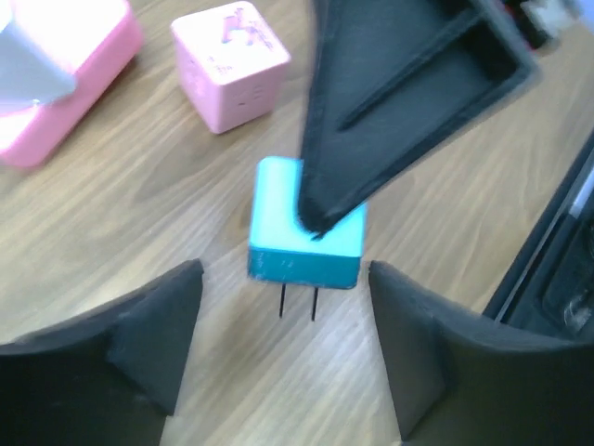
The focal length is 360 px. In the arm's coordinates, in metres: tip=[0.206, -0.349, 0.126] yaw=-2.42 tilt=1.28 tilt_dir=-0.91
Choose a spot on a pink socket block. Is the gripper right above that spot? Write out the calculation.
Pink socket block: at (234, 60)
Going straight down, the gripper lands at: (285, 267)
Gap right in the picture ≈ -0.029 m
Gap up in the picture ≈ 0.152 m
Picture right, in the arm's axes = (cos(yaw), sin(yaw)) = (cos(-2.42), sin(-2.42)) = (-0.751, -0.661)
Picture up, in the arm's axes = (-sin(yaw), cos(yaw)) = (0.661, -0.751)
Move = gap right · picture right + gap up · picture up = -0.029 · (-0.751, -0.661) + 0.152 · (0.661, -0.751) = (0.122, -0.095) m
Goal = tip + move = (0.206, -0.349) + (0.122, -0.095) = (0.328, -0.444) m
Distance to move = √(0.122² + (-0.095)²) = 0.155 m
Lined up (within 0.02 m)? 0.155 ≥ 0.02, so no
